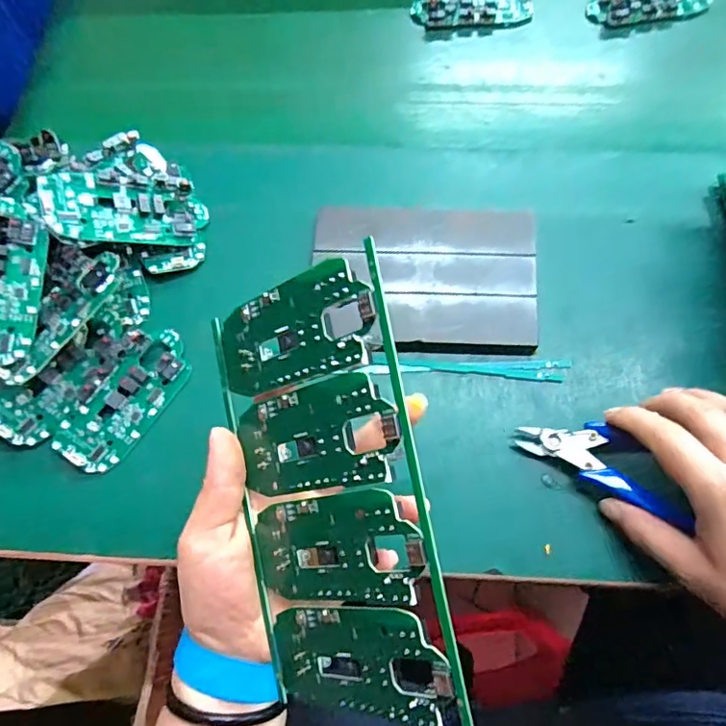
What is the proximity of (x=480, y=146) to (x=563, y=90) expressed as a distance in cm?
8.6

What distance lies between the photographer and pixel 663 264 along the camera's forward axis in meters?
0.353

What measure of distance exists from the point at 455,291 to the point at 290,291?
144 millimetres

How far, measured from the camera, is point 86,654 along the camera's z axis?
0.522 meters

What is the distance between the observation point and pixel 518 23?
1.497ft

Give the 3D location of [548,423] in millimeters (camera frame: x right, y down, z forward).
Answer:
(117, 38, 329)

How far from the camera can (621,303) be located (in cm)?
34.9

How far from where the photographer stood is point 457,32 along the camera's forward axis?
1.496 feet

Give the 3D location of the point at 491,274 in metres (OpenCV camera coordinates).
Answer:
(0.085, -0.057, 0.356)

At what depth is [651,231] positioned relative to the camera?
36.0 centimetres

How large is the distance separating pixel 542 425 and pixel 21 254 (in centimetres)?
33.0

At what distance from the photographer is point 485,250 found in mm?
363

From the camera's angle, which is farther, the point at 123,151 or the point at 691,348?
the point at 123,151

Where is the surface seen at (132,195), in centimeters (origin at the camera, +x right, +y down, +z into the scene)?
(-14.8, -10.6, 36.9)

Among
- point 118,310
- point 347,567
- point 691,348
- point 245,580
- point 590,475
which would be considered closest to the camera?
point 347,567

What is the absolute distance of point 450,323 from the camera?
34.7cm

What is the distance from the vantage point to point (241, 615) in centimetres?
24.9

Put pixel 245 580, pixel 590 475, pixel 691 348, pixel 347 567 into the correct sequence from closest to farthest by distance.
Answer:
pixel 347 567 → pixel 245 580 → pixel 590 475 → pixel 691 348

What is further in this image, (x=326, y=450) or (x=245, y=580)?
(x=245, y=580)

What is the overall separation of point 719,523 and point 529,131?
11.98 inches

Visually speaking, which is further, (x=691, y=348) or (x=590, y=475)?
(x=691, y=348)

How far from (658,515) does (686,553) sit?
2.6 cm

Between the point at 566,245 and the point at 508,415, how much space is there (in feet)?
0.404
